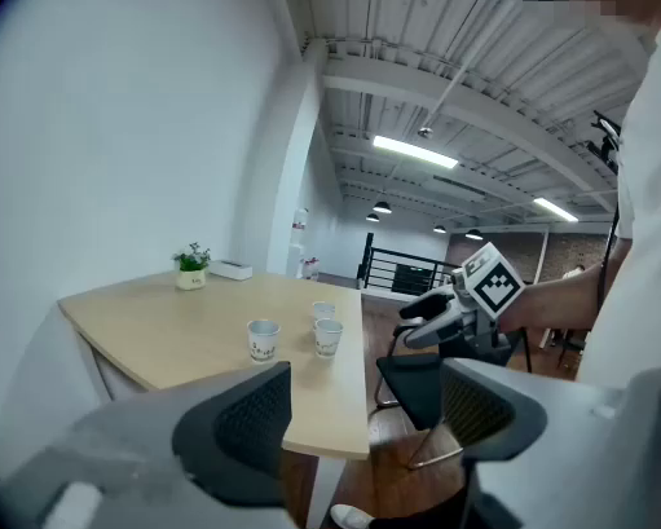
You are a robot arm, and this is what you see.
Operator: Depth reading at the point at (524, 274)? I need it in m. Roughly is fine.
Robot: 3.1 metres
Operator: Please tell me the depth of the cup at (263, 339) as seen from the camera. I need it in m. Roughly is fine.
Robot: 0.4 metres
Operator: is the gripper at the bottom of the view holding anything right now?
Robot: no, there's nothing between its dark fingers.
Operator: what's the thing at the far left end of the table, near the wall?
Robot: it's a small green potted plant.
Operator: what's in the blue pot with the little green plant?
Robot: the pot is whitish, not blue, and just has the plant in it
